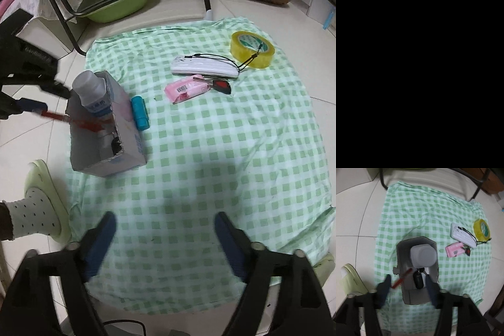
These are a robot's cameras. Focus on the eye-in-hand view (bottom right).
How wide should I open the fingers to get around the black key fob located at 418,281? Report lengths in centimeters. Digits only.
3.2

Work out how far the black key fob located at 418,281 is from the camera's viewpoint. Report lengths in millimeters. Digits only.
270

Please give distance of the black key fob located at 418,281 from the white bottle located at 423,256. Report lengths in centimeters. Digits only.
15.7

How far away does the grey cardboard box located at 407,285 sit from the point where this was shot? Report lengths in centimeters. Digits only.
28.2

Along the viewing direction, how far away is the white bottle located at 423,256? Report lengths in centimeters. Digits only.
14.4

